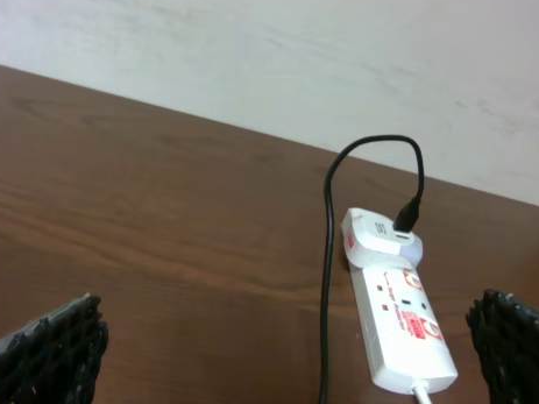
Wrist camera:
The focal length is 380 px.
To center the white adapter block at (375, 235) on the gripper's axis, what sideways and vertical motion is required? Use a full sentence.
Aligning the claw with the white adapter block at (375, 235) in the gripper's frame takes 88 mm to the right and 109 mm down.
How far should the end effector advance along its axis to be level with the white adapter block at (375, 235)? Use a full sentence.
For the fingertips to be even with the white adapter block at (375, 235), the arm must advance 229 mm.
